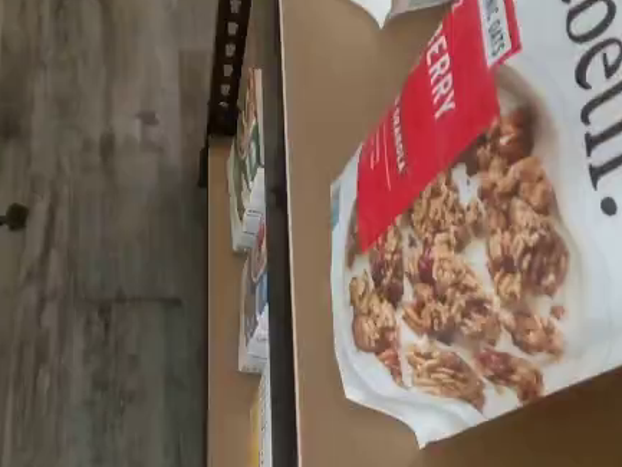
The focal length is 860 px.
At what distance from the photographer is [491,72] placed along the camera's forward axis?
0.24 meters

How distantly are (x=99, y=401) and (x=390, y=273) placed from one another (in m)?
0.83

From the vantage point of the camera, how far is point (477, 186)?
24.0cm

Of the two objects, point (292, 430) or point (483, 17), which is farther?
point (292, 430)

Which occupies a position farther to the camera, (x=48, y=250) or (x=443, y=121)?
(x=48, y=250)

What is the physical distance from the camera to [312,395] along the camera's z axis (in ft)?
1.07

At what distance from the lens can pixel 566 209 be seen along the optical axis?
211mm

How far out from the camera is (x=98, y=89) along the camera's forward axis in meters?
1.26

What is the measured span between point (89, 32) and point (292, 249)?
3.447ft

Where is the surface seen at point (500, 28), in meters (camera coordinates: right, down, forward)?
(0.053, -0.057, 0.247)

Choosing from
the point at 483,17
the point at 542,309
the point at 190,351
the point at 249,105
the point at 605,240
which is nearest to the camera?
the point at 605,240

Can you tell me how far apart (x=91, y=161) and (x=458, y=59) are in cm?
100.4

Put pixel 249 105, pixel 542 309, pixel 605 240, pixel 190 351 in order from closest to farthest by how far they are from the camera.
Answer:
pixel 605 240 → pixel 542 309 → pixel 249 105 → pixel 190 351

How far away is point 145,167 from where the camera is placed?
3.970 feet

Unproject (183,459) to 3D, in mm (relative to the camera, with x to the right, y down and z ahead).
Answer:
(-153, 269, 1023)

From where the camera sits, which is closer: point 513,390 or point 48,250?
point 513,390

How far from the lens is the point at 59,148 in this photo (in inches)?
47.39

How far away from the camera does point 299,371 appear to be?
0.33 meters

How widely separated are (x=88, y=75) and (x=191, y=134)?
17.3 centimetres

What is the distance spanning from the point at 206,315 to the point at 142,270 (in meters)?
0.10

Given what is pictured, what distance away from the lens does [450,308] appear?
0.26m

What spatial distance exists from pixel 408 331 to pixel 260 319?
600 millimetres

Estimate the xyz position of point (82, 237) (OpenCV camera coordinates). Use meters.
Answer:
(-0.299, 0.006, 1.143)
